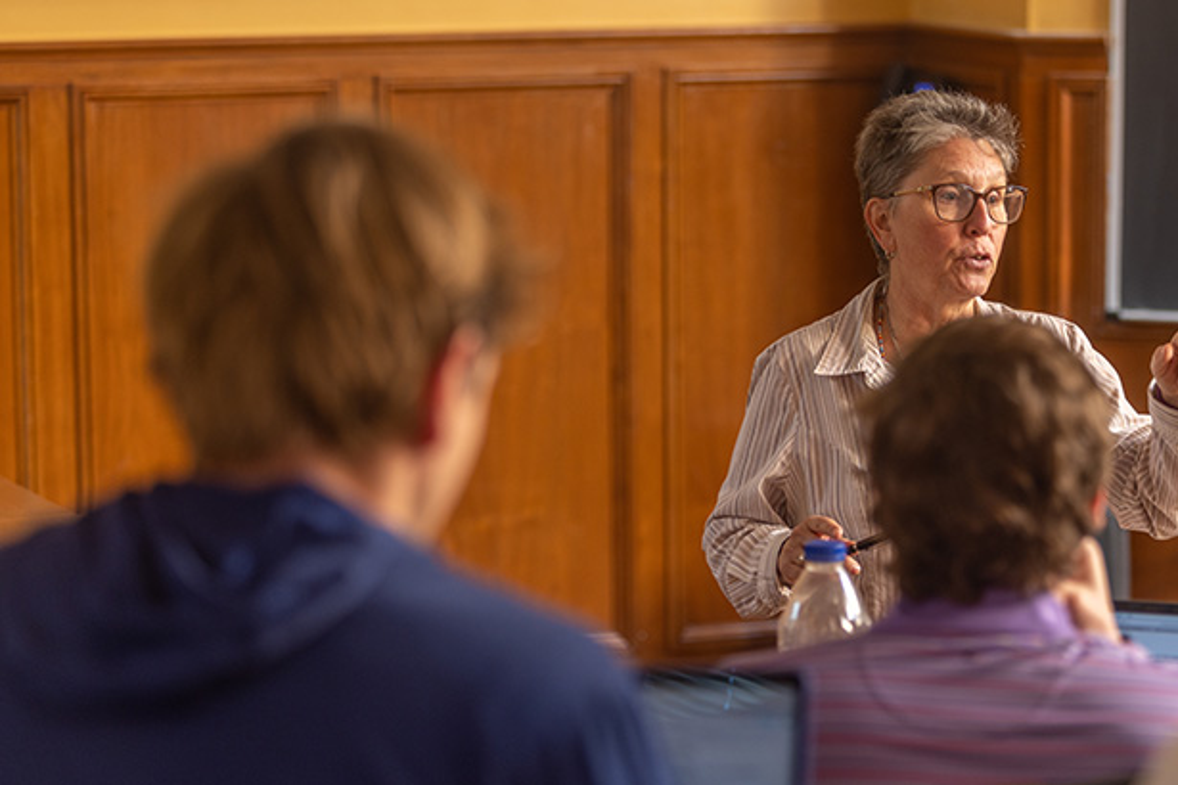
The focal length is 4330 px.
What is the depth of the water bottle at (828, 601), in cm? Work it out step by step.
Edges: (821, 539), (821, 643)
Actual size: about 7.9 cm
Size in the image = 643 - 539 = 104 px
Distance from the camera = focal length * actual size / size in the image = 4330 * 7.9 / 104 = 328.9 cm
